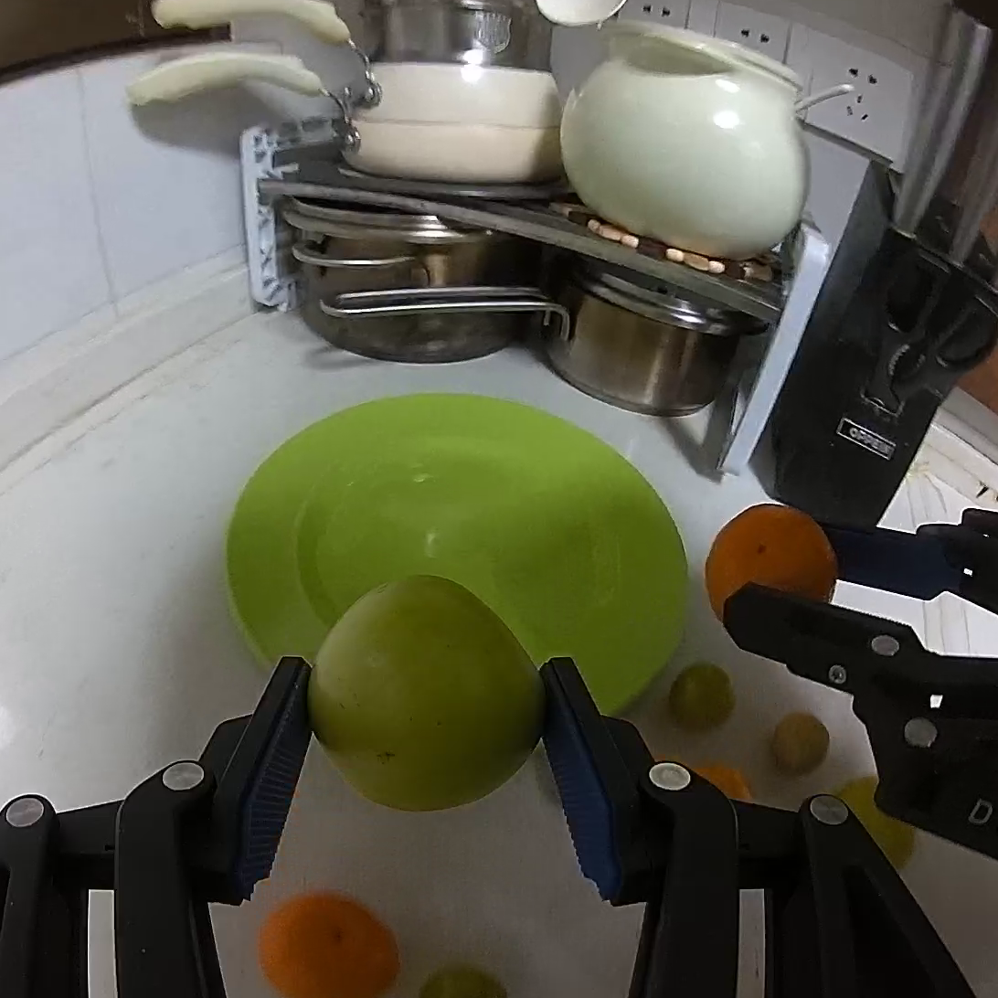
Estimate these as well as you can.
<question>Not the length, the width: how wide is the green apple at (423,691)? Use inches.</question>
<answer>1.7 inches</answer>
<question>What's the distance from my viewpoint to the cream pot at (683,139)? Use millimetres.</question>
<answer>211 millimetres</answer>
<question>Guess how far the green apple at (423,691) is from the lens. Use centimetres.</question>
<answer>9.6 centimetres</answer>
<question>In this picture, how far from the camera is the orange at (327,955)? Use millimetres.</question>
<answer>125 millimetres</answer>
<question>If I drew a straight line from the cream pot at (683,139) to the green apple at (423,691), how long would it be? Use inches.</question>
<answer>11.1 inches</answer>
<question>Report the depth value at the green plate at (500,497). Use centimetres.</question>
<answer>30.3 centimetres</answer>
